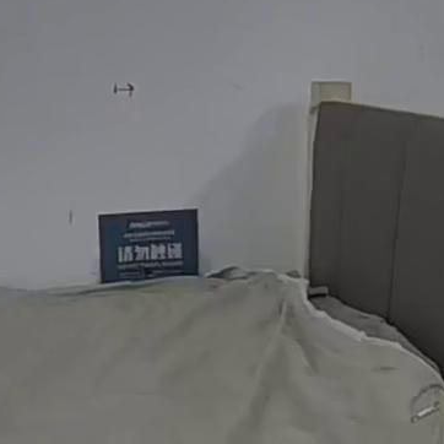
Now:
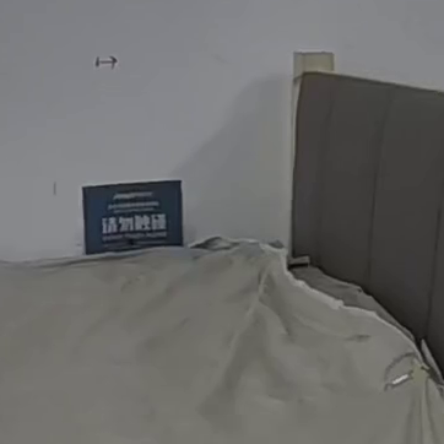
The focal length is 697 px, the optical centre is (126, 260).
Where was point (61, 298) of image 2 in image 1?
[81, 327]
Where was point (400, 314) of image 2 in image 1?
[423, 345]
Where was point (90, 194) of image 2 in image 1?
[105, 222]
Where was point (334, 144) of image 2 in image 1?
[353, 173]
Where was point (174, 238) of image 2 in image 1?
[190, 267]
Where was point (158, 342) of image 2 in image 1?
[181, 373]
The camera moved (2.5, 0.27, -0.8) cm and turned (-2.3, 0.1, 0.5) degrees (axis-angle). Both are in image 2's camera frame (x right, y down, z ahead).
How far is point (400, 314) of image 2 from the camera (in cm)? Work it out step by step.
In image 1: (423, 345)
Lens distortion: too large to triangulate
Depth ~ 78.1 cm
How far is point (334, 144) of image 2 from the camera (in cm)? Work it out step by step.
In image 1: (353, 173)
Lens distortion: too large to triangulate
Depth ~ 97.6 cm
